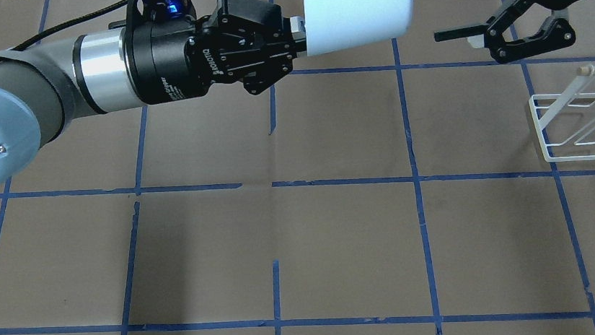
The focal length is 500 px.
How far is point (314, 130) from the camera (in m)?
0.925
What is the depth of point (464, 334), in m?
0.766
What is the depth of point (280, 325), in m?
0.780
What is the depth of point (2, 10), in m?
1.093
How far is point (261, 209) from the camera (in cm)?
86.6
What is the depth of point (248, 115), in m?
0.947
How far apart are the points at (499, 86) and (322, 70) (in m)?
0.332
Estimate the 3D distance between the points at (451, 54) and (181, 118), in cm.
53.6
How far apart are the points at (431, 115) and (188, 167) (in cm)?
45.2
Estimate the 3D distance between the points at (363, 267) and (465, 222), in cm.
18.9
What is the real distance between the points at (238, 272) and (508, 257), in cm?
43.5
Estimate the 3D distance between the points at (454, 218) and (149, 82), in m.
0.589
